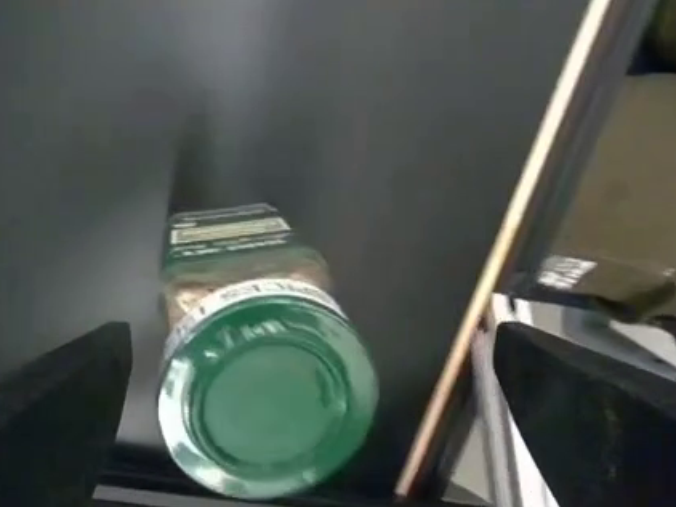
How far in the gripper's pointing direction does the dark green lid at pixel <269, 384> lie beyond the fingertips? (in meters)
~0.006 meters
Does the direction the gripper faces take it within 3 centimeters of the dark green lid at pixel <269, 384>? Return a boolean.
true
